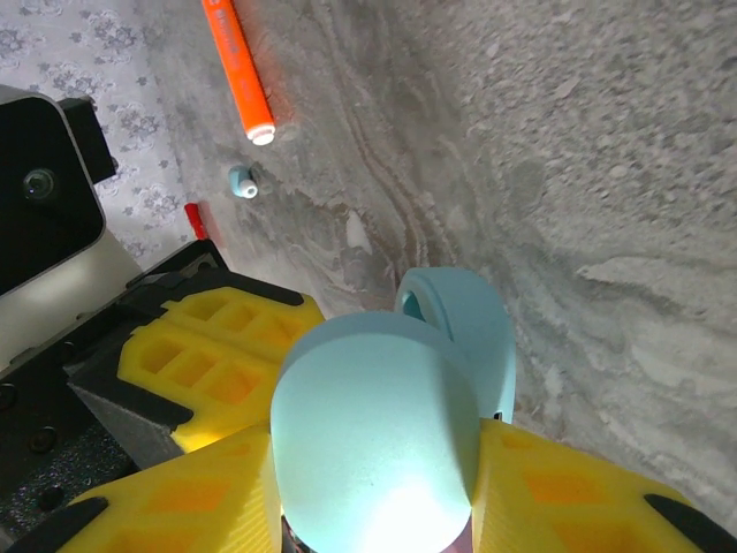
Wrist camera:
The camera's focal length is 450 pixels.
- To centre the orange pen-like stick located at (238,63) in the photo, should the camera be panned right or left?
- left
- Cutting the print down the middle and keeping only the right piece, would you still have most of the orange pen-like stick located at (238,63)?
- no
